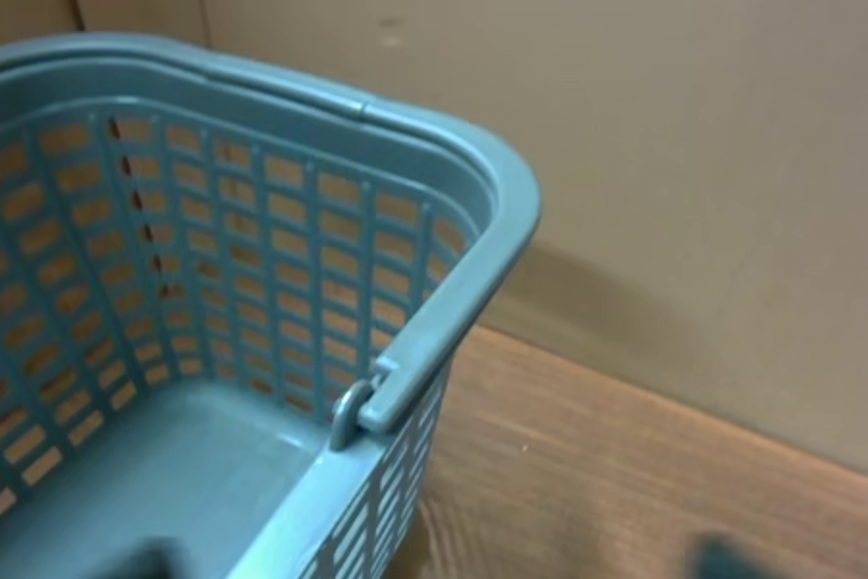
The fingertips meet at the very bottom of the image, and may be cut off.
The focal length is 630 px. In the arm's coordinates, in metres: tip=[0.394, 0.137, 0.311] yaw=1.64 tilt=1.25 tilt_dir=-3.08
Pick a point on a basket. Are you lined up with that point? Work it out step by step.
Basket: pixel (174, 248)
Going straight down, the gripper lands: below the image
Gap right in the image ≈ -0.169 m
Gap up in the image ≈ 0.297 m
Image right, in the arm's axes = (cos(yaw), sin(yaw)) = (cos(1.64), sin(1.64)) = (-0.069, 0.998)
Image up, in the arm's axes = (-sin(yaw), cos(yaw)) = (-0.998, -0.069)
Move = gap right × image right + gap up × image up = -0.169 × (-0.069, 0.998) + 0.297 × (-0.998, -0.069) = (-0.285, -0.189) m
New position = tip + move = (0.394, 0.137) + (-0.285, -0.189) = (0.109, -0.052) m
Length of the move = √((-0.285)² + (-0.189)²) = 0.342 m
Lined up (within 0.02 m)? 0.342 ≥ 0.02, so no
